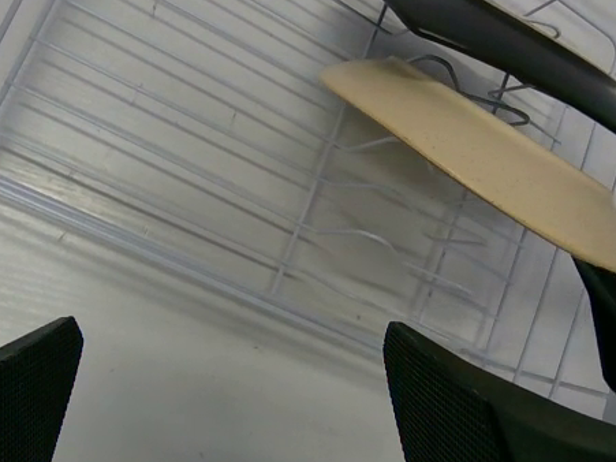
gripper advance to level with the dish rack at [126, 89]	21.5 centimeters
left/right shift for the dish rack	left: 7.5 centimeters
